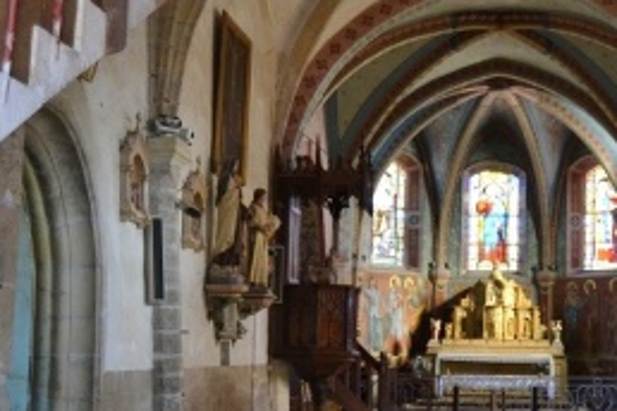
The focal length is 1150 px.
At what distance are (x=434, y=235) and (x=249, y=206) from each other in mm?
16537

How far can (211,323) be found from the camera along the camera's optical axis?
12.8 m

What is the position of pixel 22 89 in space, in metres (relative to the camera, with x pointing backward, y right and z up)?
(-4.27, -1.01, 0.41)

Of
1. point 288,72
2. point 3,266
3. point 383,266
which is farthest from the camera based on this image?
point 383,266

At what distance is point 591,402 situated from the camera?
76.1 feet

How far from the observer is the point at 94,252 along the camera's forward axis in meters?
9.69

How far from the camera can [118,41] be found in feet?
17.3

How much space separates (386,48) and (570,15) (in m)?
3.29

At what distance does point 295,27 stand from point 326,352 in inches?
183

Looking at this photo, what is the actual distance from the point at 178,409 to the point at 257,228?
2700mm

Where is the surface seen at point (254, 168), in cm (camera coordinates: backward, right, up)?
(-1532, -69, 48)

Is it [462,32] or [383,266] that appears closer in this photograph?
[462,32]

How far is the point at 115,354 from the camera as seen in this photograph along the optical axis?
10.2m

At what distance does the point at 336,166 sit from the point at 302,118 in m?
0.90

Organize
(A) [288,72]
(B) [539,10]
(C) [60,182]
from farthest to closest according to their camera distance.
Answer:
(B) [539,10]
(A) [288,72]
(C) [60,182]

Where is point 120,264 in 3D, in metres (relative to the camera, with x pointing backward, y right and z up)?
(-10.27, -1.61, -0.51)

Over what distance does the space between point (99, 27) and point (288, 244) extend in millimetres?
12754

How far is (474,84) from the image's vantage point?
24208 mm

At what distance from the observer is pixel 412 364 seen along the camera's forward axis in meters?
26.7

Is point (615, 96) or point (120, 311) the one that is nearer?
point (120, 311)

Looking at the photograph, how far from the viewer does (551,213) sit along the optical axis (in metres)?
28.6

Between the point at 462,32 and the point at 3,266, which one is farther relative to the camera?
the point at 462,32

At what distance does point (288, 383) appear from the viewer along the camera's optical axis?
1792 cm
